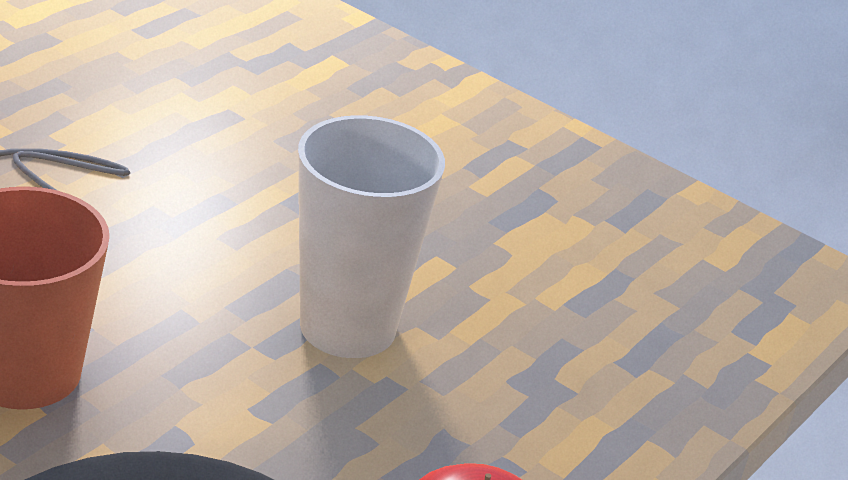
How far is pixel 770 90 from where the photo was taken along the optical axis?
2620 mm

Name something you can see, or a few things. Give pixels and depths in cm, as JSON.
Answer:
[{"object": "cup", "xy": [361, 228], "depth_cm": 79.9}]

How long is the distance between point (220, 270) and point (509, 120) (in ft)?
0.835

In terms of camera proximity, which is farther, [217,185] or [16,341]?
[217,185]

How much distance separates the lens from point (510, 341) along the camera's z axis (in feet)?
2.909

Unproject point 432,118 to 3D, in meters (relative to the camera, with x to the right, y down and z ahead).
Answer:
(0.005, -0.077, 1.061)

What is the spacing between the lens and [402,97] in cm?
107.8

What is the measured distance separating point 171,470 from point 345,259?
0.137 metres

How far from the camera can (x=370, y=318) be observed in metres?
0.841

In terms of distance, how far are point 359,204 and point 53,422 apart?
17.8 cm

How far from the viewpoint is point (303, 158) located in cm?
80.4

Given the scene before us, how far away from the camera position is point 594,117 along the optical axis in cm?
247.8

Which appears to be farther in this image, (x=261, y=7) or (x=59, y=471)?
(x=261, y=7)

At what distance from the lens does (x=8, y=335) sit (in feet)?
2.487

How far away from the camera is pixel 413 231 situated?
81.3 centimetres

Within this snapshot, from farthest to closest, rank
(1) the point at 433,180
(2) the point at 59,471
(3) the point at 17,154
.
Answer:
(3) the point at 17,154 → (1) the point at 433,180 → (2) the point at 59,471

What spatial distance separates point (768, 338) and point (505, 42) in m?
1.751

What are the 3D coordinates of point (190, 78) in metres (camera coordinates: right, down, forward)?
(-0.149, -0.103, 1.061)
